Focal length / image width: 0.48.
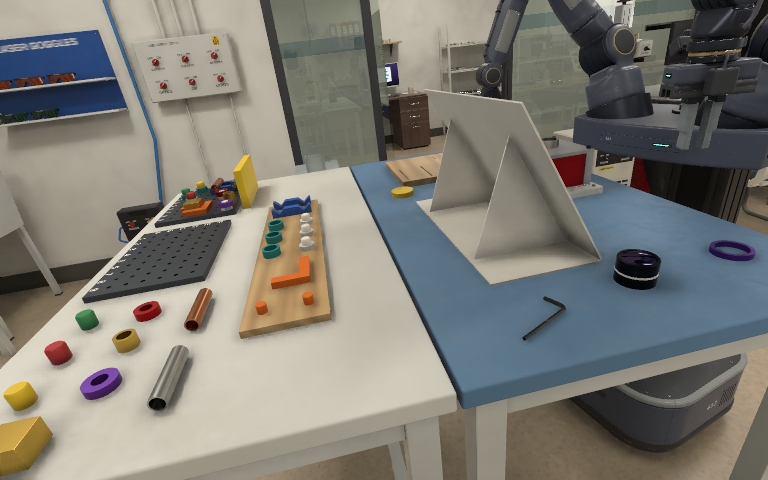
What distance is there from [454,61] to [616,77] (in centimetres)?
530.9

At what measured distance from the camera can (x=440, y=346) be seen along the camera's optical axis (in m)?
0.483

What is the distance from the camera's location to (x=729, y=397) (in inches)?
46.45

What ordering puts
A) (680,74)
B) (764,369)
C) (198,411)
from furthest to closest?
(764,369), (680,74), (198,411)

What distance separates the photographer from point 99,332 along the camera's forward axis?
59.9 centimetres

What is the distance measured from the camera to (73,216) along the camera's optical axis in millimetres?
2627

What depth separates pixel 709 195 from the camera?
108.7 cm

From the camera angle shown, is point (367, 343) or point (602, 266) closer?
point (367, 343)

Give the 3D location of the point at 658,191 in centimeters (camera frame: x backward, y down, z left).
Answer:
(-254.5, -32.3, -183.0)

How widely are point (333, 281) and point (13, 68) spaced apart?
9.266ft

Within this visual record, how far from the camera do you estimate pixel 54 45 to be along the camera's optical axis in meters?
2.228

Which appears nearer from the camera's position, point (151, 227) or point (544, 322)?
point (544, 322)

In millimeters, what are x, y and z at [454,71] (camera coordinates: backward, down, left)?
(-5448, -2405, -1006)

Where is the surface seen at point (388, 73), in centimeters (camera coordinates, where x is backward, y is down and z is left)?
(-547.3, -238.7, -6.5)

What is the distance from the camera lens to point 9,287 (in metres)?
2.722

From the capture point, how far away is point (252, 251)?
2.662ft

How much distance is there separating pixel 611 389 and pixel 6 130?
3.444 m

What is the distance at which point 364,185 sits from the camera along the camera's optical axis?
1156 millimetres

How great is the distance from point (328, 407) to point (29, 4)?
118.04 inches

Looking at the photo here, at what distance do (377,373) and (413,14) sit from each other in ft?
19.768

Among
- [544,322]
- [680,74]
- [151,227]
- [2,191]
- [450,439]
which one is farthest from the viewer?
[2,191]

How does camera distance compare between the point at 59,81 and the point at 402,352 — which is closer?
the point at 402,352

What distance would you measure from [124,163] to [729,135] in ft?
9.969
